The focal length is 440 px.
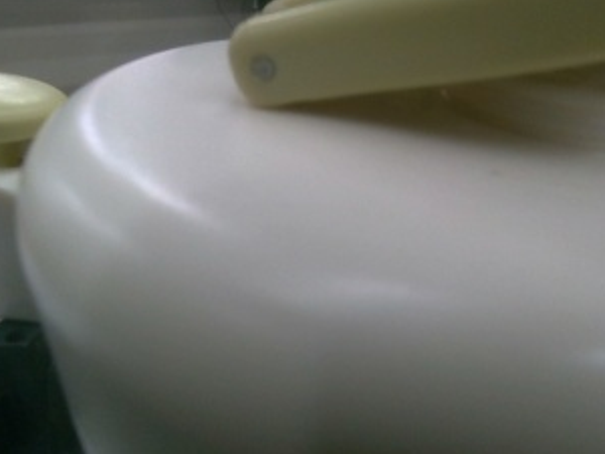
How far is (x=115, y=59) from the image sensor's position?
4.114 ft

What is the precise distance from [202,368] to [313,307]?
1.3 centimetres

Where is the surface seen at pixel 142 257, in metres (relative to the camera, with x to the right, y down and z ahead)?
(-0.018, 0.003, 0.048)

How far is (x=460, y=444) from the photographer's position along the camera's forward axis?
40 millimetres

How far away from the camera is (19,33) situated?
1.108m

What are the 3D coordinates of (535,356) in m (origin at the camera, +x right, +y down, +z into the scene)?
(0.022, 0.012, 0.040)

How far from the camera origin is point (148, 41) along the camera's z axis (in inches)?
49.99

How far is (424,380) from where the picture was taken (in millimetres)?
41

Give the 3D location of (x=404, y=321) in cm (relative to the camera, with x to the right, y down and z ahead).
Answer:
(1.0, 0.9, 4.2)

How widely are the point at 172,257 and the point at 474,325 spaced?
32 mm

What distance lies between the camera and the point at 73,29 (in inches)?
46.02

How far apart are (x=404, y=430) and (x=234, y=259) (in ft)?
0.078

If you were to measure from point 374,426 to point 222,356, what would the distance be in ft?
0.053

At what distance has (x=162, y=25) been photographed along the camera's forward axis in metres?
1.268

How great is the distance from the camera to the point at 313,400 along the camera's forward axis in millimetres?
42

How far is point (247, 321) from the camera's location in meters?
0.044
